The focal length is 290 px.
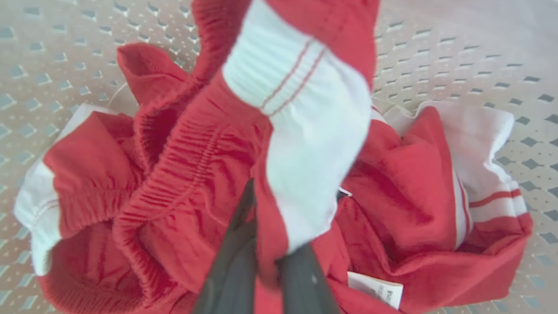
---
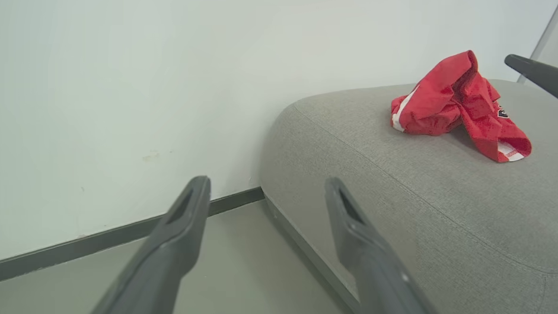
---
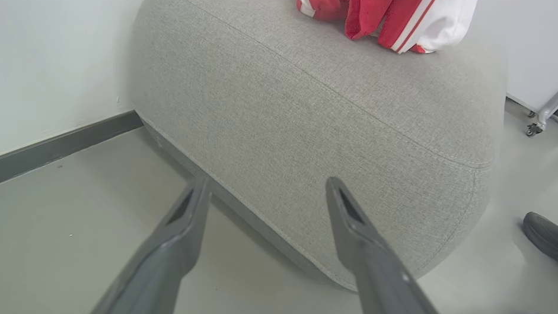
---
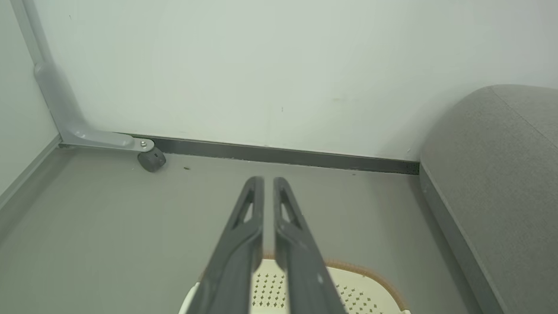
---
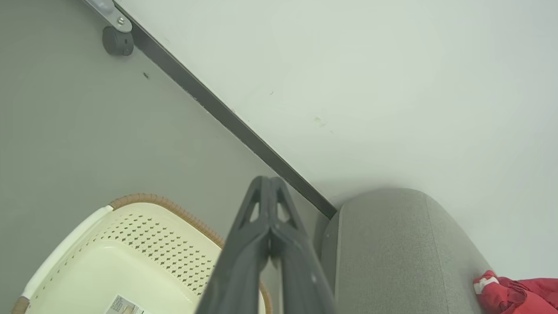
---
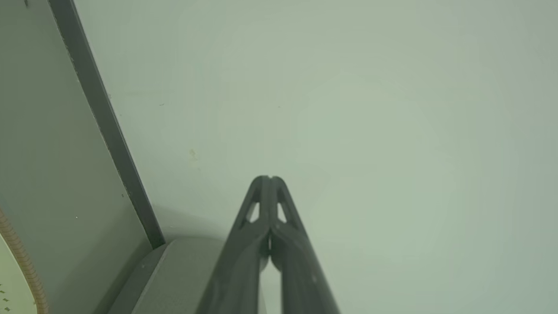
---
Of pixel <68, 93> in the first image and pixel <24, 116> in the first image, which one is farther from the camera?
The more distant is pixel <68, 93> in the first image.

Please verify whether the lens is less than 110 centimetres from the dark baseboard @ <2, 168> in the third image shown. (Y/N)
Y

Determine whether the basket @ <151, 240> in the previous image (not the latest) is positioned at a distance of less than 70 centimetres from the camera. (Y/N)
Y

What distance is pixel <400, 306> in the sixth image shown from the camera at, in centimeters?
The camera is 88.1 centimetres from pixel <400, 306> in the sixth image shown.

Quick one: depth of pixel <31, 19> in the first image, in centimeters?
12.1 centimetres or so.

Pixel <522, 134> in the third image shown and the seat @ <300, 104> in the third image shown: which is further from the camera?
Pixel <522, 134> in the third image shown.

